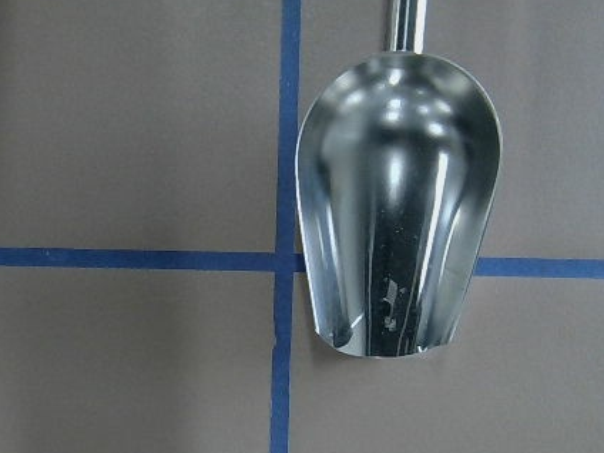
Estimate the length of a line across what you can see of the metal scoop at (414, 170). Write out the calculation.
Real size ≈ 9.6 cm
Edge pixels: (295, 170), (497, 170)
Size in the image = 497 - 295 = 202 px
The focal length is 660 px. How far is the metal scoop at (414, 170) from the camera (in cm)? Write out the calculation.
Distance from the camera = focal length × real size / size in the image = 660 × 9.6 / 202 = 31.4 cm
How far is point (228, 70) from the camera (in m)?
0.35
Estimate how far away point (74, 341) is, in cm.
35.2
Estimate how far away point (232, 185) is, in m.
0.35
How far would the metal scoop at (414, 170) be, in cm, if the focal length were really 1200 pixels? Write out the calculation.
Distance from the camera = focal length × real size / size in the image = 1200 × 9.6 / 202 = 57.0 cm
